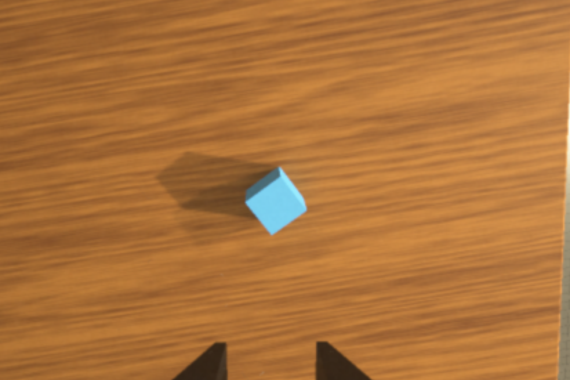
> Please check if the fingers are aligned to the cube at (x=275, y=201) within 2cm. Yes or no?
yes
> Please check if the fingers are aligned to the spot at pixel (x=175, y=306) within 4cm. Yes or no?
no
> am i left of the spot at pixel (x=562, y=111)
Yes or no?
yes
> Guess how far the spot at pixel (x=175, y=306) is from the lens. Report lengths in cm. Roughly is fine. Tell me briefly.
About 29cm from the camera.
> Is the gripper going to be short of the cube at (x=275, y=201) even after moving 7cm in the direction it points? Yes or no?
yes
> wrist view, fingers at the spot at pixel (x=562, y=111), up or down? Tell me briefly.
Looks like up.
